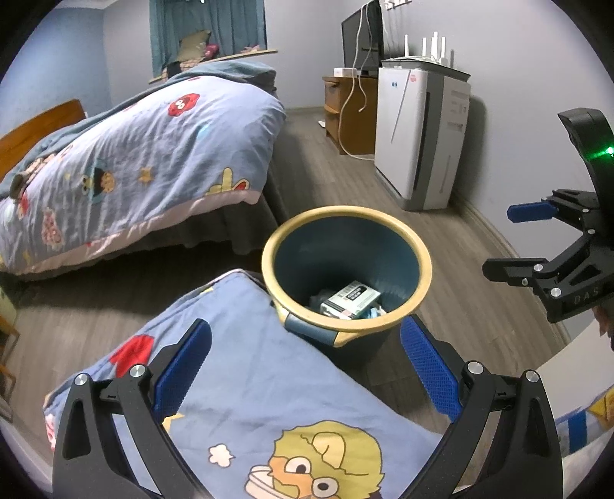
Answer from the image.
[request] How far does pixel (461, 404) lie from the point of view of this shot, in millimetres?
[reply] The camera is 54 millimetres from pixel (461, 404).
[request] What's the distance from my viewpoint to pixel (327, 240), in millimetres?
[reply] Its depth is about 469 millimetres.
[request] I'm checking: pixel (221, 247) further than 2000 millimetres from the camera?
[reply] no
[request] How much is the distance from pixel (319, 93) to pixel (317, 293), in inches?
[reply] Around 109.8 inches, point to point.
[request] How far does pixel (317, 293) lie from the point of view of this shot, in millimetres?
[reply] 528 millimetres or so.
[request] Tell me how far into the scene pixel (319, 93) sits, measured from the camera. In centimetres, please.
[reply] Approximately 241.0 centimetres.
